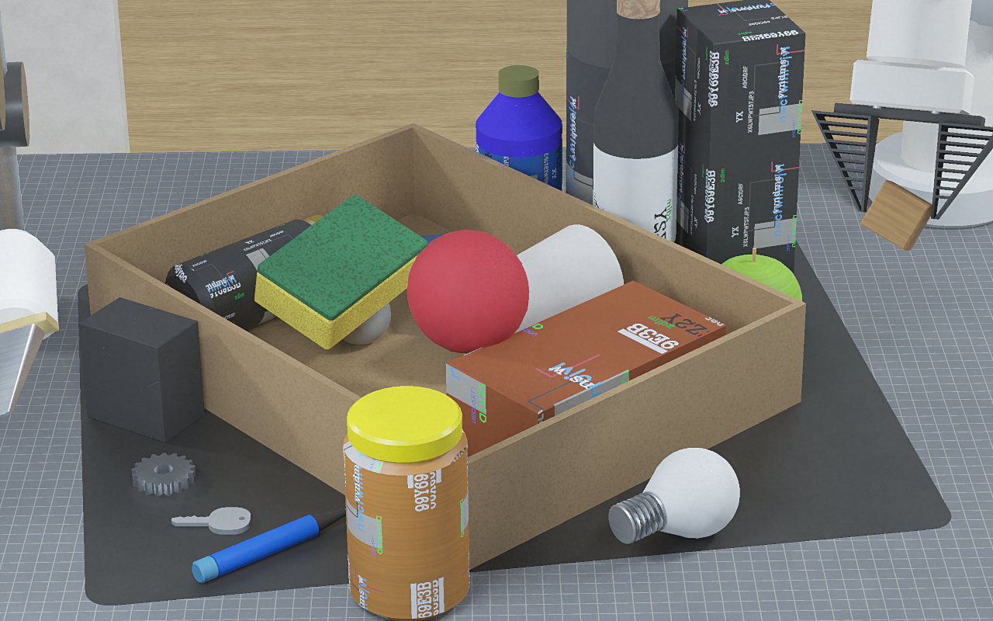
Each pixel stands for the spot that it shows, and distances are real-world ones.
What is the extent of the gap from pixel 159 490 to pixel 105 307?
0.145 m

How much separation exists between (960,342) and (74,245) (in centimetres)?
66.5

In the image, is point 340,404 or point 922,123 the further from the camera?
point 922,123

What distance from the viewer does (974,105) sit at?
6.481 ft

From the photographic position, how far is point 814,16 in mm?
4471

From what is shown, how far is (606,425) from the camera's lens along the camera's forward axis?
64.34 inches

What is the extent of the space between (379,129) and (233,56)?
0.393m

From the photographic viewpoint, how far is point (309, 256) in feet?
5.858

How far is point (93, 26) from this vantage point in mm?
2971

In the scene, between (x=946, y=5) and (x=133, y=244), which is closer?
(x=946, y=5)

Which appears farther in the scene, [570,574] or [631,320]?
[631,320]

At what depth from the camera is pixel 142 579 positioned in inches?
62.49

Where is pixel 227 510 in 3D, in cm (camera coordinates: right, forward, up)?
(-16.9, 164.8, -12.5)

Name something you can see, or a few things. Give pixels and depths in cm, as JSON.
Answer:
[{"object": "marker", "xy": [263, 546], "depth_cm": 159.8}, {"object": "gear", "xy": [164, 474], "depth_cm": 167.8}]

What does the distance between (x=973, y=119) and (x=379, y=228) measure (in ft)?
1.535

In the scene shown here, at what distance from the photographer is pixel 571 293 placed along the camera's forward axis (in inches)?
70.84

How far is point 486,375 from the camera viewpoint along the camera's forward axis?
5.469 ft

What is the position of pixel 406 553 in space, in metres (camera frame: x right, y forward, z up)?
(-0.052, 1.516, -0.141)
